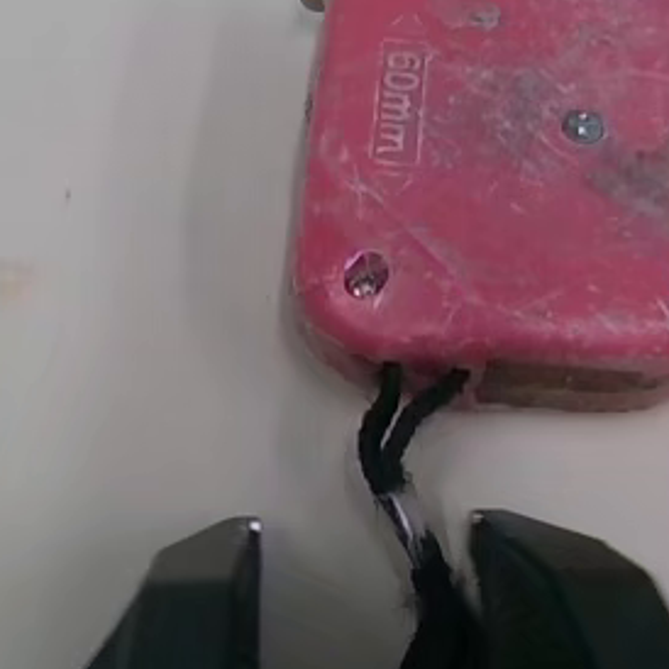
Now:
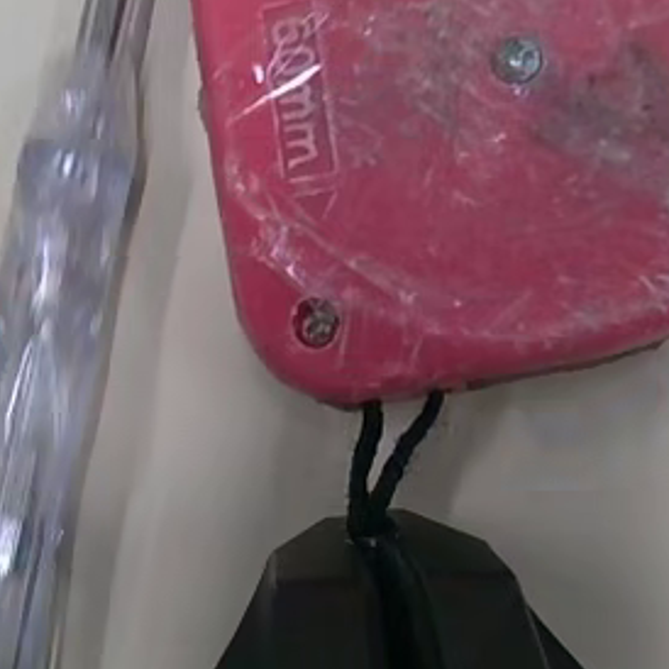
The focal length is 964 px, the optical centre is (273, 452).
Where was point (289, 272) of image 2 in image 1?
moved
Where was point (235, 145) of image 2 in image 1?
moved
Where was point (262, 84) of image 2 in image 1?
moved
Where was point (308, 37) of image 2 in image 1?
moved
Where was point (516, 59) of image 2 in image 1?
moved
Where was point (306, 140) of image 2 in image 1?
moved
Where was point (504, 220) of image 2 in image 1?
moved
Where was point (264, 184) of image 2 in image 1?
moved
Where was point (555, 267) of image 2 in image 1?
moved
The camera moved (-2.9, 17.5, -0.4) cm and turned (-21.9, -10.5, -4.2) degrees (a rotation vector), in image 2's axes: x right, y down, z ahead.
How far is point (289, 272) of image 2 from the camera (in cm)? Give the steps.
Match in image 1: it moved, so can't triangulate
Depth ≈ 8.9 cm
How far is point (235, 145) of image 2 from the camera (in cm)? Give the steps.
Match in image 1: it moved, so can't triangulate
Depth ≈ 9.1 cm
